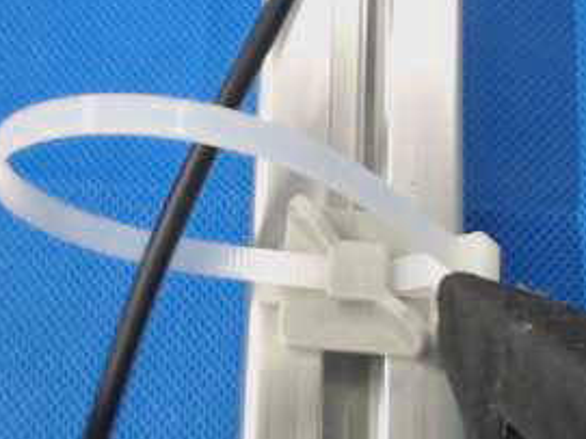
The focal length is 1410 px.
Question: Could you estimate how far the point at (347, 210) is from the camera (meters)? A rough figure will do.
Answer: ~0.19 meters

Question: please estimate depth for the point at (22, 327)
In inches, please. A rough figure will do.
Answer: ~9 inches

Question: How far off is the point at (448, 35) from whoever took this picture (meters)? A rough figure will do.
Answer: ~0.21 meters

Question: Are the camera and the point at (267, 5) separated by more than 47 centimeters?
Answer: no

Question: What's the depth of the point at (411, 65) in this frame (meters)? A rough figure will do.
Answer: ~0.21 meters

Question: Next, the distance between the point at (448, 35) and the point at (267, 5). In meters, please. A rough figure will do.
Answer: ~0.03 meters

